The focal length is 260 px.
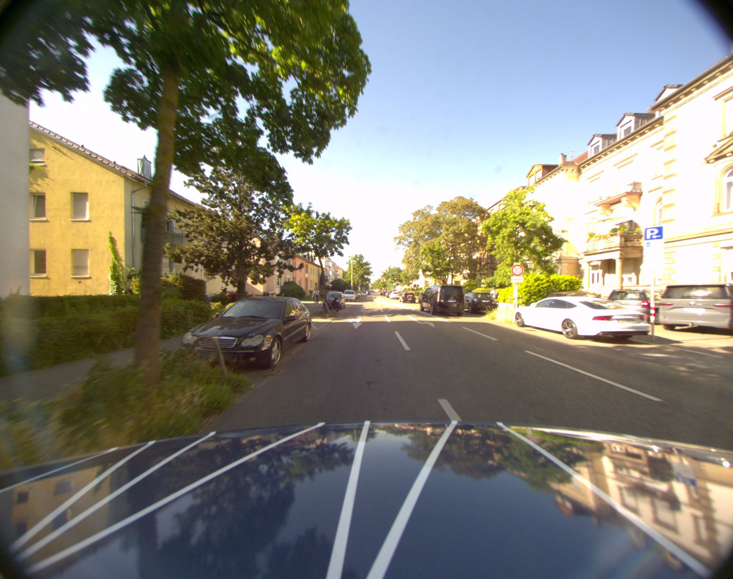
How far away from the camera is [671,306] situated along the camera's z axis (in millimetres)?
9797

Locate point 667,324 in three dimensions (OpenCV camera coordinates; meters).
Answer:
(11.51, 1.25, 9.88)

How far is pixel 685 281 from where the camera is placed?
14588 mm

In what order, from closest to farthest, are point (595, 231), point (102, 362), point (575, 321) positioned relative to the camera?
point (102, 362) < point (575, 321) < point (595, 231)

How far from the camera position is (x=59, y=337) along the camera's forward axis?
546 centimetres

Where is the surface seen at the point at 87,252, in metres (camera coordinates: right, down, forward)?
(-15.67, -2.25, 14.36)

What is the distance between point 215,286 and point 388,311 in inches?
605

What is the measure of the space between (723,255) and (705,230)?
4.98 ft

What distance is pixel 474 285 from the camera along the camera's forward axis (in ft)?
108

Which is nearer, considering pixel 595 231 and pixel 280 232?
pixel 280 232

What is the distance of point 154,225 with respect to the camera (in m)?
3.16

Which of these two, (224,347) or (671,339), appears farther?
(671,339)

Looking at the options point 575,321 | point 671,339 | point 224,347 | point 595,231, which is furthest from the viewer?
point 595,231

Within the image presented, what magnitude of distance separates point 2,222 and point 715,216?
31756 millimetres

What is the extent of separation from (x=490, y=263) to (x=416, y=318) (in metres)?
31.3

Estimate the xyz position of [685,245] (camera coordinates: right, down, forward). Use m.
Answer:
(17.96, -2.66, 14.55)

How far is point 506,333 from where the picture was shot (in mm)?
10787

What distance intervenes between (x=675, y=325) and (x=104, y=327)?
60.0 feet

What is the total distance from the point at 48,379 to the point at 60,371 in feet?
1.69

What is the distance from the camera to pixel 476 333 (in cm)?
1048

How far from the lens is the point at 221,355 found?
4.26 meters

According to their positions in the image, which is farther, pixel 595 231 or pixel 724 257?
pixel 595 231

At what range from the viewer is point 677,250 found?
49.1 feet
